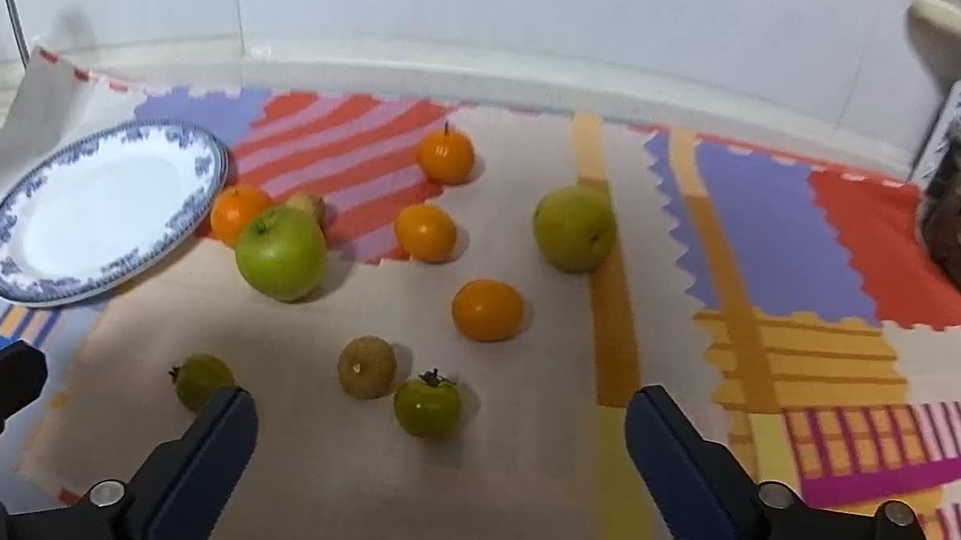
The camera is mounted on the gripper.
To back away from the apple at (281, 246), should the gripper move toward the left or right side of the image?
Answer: right
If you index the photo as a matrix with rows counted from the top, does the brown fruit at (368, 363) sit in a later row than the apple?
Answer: yes
